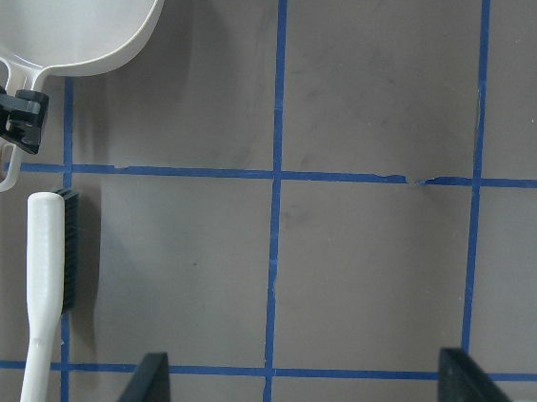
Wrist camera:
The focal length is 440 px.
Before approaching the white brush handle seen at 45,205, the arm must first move 24.7 centimetres left and 2.5 centimetres up.
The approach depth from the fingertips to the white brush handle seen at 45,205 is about 30.5 centimetres.
